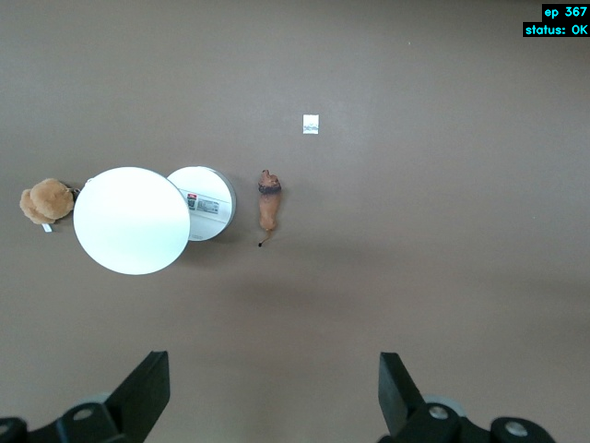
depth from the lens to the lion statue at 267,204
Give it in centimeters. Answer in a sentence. Its depth is about 53.8 cm.
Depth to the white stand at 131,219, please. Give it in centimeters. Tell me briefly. 37.5 cm, roughly.
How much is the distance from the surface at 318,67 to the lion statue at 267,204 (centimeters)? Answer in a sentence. I get 22.8 cm.
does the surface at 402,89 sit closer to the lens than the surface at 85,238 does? no
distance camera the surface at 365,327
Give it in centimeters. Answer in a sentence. The camera is 62.4 cm from the surface at 365,327.
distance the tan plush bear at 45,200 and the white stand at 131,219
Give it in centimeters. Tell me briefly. Around 28.6 cm, point to point.
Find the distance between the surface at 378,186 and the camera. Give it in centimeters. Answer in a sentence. It's roughly 58.5 cm from the lens.
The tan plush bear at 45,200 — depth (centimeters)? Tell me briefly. Estimated at 55.5 cm.
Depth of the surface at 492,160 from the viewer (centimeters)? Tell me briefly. 57.5 cm.
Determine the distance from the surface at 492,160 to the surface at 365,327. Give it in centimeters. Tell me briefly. approx 34.9 cm
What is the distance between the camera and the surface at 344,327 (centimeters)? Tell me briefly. 62.5 cm from the camera.
